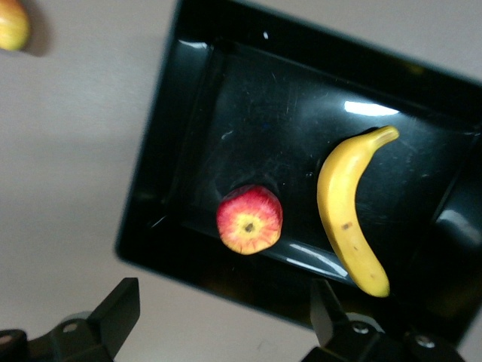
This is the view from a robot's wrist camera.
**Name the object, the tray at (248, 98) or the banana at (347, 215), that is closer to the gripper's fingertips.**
The banana.

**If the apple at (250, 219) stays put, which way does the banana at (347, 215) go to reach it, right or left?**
Left.

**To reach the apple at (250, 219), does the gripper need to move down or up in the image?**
Up.

